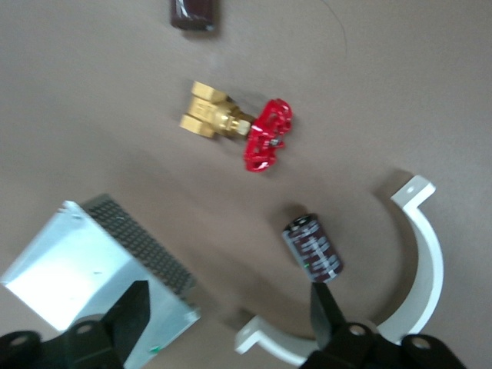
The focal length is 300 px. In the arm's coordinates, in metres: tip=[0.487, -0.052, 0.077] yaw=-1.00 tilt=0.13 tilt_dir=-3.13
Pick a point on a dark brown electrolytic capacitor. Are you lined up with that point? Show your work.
Dark brown electrolytic capacitor: at (190, 14)
Where the gripper would land: (243, 240)
Gap right in the image ≈ -0.028 m
Gap up in the image ≈ 0.165 m
Image right, in the arm's axes = (cos(yaw), sin(yaw)) = (cos(-1.00), sin(-1.00)) = (0.540, -0.841)
Image up, in the arm's axes = (-sin(yaw), cos(yaw)) = (0.841, 0.540)
Move = gap right × image right + gap up × image up = -0.028 × (0.540, -0.841) + 0.165 × (0.841, 0.540) = (0.124, 0.113) m
Goal = tip + move = (0.487, -0.052) + (0.124, 0.113) = (0.611, 0.061) m
Length of the move = √(0.124² + 0.113²) = 0.168 m
Lined up (within 0.02 m)? 0.168 ≥ 0.02, so no
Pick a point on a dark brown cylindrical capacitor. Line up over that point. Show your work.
Dark brown cylindrical capacitor: at (306, 238)
Where the gripper would land: (243, 240)
Gap right in the image ≈ 0.049 m
Gap up in the image ≈ 0.013 m
Image right, in the arm's axes = (cos(yaw), sin(yaw)) = (cos(-1.00), sin(-1.00)) = (0.540, -0.841)
Image up, in the arm's axes = (-sin(yaw), cos(yaw)) = (0.841, 0.540)
Move = gap right × image right + gap up × image up = 0.049 × (0.540, -0.841) + 0.013 × (0.841, 0.540) = (0.037, -0.034) m
Goal = tip + move = (0.487, -0.052) + (0.037, -0.034) = (0.524, -0.086) m
Length of the move = √(0.037² + (-0.034)²) = 0.050 m
Lined up to begin with (within 0.02 m)? 0.050 ≥ 0.02, so no
